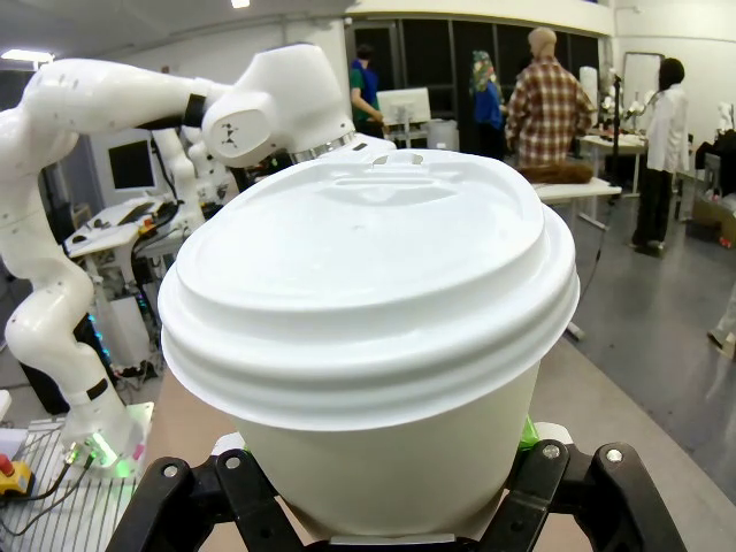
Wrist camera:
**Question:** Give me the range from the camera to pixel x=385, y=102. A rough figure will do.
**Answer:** The range from the camera to pixel x=385, y=102 is 458 centimeters.

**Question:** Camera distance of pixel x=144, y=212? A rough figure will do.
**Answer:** The camera is separated from pixel x=144, y=212 by 244 centimeters.

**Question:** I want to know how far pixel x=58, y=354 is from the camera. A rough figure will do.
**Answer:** The camera sees pixel x=58, y=354 at a depth of 60 centimeters.

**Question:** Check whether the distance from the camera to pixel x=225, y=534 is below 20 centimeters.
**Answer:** no

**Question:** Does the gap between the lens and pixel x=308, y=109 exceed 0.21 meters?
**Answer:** yes

